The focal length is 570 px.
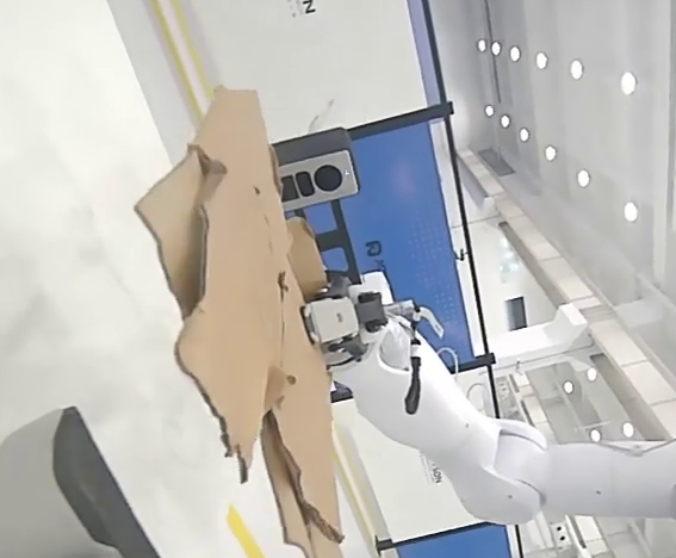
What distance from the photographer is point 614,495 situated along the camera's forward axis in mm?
570

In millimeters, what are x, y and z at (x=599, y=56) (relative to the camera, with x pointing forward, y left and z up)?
(6433, -2803, 2395)

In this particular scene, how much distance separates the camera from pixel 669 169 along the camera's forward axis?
562.0cm

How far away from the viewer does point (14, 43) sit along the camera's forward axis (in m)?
0.433

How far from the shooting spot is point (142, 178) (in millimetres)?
581

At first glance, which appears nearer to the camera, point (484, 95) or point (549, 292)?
point (549, 292)

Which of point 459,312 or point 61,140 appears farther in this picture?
point 459,312

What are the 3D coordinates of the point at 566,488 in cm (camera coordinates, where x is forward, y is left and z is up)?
(59.4, -25.9, -23.2)

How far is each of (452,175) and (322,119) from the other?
71.9cm

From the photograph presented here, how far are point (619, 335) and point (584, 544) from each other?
2.467m

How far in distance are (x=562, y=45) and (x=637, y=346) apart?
3.600 metres

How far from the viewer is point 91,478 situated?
0.096 metres

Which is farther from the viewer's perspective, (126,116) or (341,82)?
(341,82)

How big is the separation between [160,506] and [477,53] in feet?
26.944

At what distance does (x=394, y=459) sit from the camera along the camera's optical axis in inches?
160.82

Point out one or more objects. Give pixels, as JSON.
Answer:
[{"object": "carton", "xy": [246, 296]}]

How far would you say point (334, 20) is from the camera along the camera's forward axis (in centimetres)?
290.2

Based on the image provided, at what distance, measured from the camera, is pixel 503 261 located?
708.6 cm
